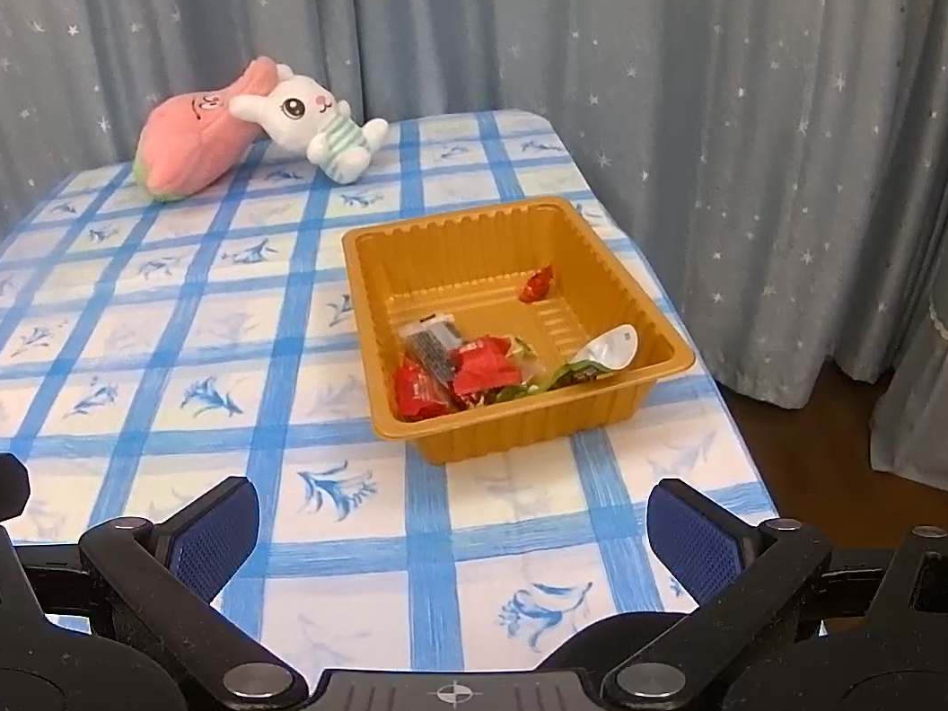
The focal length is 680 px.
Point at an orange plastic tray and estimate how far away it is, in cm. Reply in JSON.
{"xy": [671, 347], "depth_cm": 43.3}
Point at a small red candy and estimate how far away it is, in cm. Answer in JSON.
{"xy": [537, 285], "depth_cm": 58.9}
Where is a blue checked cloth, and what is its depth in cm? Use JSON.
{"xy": [169, 352], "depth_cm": 57.4}
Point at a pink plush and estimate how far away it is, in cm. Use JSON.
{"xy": [196, 141], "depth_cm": 77.6}
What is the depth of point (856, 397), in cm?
144.8
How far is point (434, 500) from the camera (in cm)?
42.7
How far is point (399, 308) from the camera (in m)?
0.602
